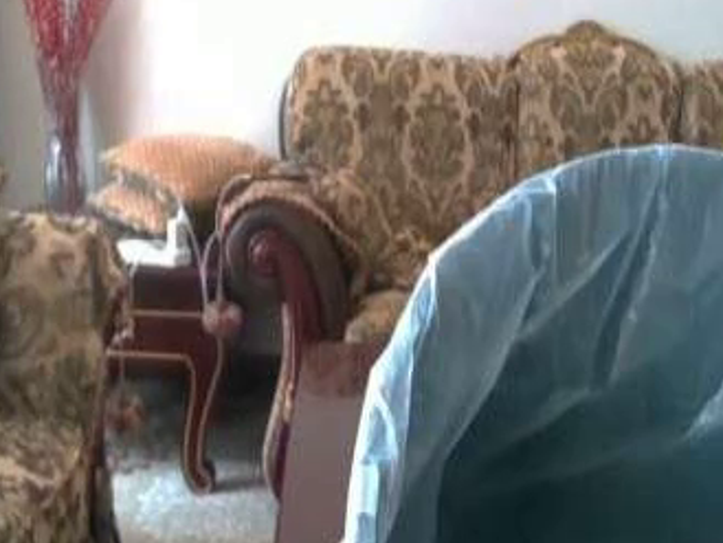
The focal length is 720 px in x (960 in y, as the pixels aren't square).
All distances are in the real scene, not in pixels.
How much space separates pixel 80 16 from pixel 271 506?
153.2 centimetres

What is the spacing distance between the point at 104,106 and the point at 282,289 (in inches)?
50.71

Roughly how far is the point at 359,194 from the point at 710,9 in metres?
1.557

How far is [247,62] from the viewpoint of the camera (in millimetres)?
2749

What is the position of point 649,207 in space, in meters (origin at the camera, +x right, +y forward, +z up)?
(0.092, 0.240, 0.015)

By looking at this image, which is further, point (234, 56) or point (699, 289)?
point (234, 56)

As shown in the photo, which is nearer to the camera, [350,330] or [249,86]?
[350,330]

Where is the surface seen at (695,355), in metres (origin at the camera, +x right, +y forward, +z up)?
(0.110, 0.243, -0.021)

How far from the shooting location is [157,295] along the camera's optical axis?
198.2 cm

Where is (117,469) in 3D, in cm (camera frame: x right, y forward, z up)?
(-76.0, 213.7, -45.8)

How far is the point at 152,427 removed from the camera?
232.1 cm

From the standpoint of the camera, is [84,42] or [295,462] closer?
[295,462]

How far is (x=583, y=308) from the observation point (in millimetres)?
239

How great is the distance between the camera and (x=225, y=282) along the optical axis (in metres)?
1.913

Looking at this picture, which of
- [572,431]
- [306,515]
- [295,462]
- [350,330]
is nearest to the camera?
[572,431]

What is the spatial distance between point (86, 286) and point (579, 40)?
1.925 metres

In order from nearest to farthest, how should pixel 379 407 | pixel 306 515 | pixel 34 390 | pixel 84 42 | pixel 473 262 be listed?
pixel 379 407 < pixel 473 262 < pixel 306 515 < pixel 34 390 < pixel 84 42

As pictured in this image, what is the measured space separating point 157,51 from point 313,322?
4.273ft

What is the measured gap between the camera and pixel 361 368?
1348mm

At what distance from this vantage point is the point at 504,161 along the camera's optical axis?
248.8 cm

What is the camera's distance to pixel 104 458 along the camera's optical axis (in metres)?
1.428

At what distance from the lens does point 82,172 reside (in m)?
2.628

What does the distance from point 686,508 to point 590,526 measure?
0.032m
